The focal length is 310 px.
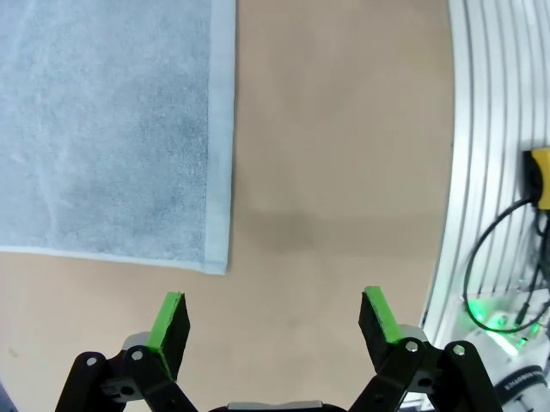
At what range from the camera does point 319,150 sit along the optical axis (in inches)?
8.42

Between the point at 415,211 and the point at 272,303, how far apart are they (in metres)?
0.134

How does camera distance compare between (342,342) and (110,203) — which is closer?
(110,203)

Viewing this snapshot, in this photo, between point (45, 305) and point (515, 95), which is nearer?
point (45, 305)

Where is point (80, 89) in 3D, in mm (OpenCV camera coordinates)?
(-159, -100, 207)

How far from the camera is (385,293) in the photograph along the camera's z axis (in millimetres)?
239

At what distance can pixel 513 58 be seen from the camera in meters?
0.299

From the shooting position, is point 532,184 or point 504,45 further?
point 532,184

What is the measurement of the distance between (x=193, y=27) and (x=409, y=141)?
178 mm

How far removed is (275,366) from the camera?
0.263 metres

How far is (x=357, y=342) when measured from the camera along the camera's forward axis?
0.252 meters

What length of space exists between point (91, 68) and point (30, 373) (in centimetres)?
41.7

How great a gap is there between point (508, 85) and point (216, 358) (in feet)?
1.587

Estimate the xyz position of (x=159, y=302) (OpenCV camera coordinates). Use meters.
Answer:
(-0.100, 0.079, 0.252)

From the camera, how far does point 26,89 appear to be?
20.7 cm

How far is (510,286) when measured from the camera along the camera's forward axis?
1.256ft

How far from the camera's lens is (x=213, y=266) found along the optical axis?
24.0 cm

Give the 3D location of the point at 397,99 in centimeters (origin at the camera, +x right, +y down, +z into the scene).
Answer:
(8.8, -8.0, 20.1)

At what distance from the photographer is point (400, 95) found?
0.200 meters

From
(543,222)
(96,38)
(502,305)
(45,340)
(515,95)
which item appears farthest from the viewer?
(502,305)

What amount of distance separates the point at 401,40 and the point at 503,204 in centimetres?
30.3

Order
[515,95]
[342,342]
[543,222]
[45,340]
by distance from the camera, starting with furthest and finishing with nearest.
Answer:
[543,222], [515,95], [45,340], [342,342]

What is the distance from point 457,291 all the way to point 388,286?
9.29 inches
